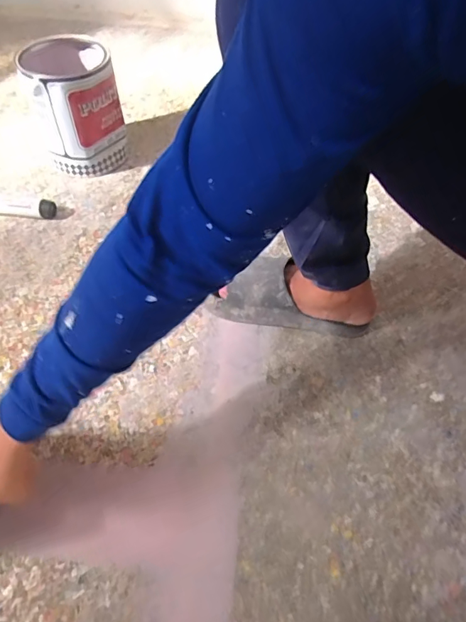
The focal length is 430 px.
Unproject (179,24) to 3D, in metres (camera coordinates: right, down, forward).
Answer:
(-0.162, -0.875, 1.324)

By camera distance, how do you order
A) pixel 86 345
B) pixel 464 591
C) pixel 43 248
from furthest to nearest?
1. pixel 43 248
2. pixel 464 591
3. pixel 86 345

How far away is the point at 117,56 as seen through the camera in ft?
4.151

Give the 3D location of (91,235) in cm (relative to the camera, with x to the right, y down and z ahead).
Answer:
(-25.7, -13.7, 78.8)

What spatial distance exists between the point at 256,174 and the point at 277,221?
0.049 m

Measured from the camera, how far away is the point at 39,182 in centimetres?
87.9

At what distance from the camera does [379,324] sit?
27.48 inches

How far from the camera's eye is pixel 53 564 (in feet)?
1.597

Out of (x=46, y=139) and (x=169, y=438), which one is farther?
(x=46, y=139)

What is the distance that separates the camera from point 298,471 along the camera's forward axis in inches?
21.96

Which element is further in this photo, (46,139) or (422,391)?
(46,139)

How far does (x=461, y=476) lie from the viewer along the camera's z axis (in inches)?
21.84

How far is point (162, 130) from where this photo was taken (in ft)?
3.252

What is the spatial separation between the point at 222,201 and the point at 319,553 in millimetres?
438

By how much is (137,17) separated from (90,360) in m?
1.397

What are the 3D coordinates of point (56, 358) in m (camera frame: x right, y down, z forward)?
(-0.141, 0.038, 0.347)

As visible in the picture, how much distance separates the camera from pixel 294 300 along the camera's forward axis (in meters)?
0.649

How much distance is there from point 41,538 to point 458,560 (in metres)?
0.484

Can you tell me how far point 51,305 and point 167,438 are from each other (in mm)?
297

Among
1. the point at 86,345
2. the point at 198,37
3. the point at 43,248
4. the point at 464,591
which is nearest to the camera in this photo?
the point at 86,345

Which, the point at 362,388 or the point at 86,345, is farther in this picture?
the point at 362,388

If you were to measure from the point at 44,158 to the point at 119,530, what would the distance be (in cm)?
76.2

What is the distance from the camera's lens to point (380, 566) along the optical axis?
50.0cm
